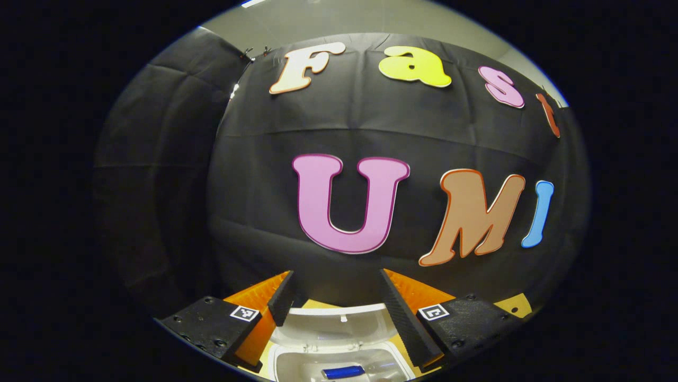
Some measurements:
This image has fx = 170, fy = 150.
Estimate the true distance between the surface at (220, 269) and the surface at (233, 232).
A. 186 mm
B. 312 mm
B

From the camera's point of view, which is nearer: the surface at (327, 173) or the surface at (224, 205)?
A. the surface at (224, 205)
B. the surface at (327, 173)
B

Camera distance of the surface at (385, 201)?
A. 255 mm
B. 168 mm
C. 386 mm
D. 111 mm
C

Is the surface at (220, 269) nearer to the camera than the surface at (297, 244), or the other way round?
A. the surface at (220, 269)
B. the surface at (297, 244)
B

